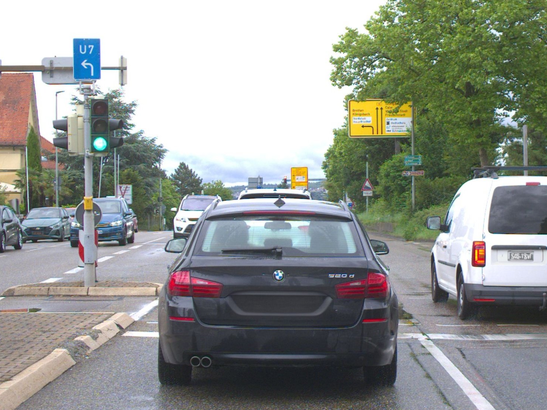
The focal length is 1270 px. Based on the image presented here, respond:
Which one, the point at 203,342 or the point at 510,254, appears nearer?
the point at 203,342

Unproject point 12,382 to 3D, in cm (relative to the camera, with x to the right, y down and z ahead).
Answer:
(-191, 129, 936)

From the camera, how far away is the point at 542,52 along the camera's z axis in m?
49.5

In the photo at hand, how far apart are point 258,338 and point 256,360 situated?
15cm

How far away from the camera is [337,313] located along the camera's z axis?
8.77 m

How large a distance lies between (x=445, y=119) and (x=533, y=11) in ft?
49.3

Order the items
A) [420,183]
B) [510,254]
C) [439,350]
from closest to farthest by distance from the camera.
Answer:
1. [439,350]
2. [510,254]
3. [420,183]

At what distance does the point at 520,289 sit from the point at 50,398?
23.1ft

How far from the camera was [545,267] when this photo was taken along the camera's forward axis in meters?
14.8

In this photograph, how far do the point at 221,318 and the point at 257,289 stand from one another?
1.05ft

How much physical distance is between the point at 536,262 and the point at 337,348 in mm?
6614

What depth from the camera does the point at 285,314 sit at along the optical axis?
28.9ft

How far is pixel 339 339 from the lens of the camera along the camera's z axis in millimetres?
8766

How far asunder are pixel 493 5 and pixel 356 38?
229 inches

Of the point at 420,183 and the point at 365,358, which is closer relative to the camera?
the point at 365,358

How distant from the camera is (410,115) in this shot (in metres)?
67.2

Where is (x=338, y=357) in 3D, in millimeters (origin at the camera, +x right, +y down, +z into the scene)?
(451, 1047, 8784)

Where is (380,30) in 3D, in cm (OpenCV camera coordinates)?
(436, -702, 5153)

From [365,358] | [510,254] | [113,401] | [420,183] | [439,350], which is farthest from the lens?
[420,183]

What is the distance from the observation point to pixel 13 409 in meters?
8.67

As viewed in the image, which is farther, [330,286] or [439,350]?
[439,350]

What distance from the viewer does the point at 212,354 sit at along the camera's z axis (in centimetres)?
877

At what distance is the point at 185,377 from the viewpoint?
30.8 ft
